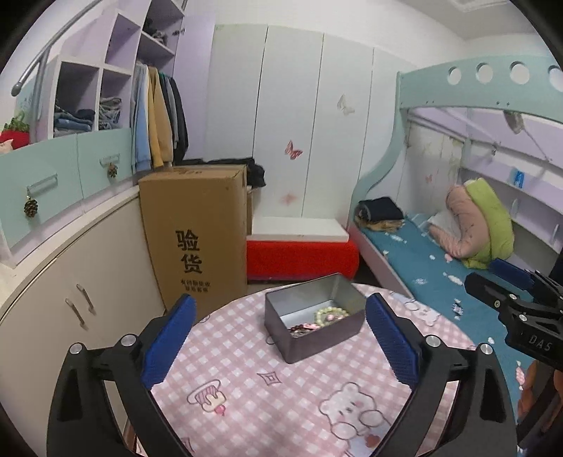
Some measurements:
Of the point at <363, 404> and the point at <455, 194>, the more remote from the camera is the point at <455, 194>.
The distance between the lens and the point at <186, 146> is 1.2 m.
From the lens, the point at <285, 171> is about 1.5 m away.
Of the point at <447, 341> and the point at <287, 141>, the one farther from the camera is the point at <287, 141>.
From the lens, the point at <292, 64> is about 1.2 m away.
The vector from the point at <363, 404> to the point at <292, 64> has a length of 1.7 m.
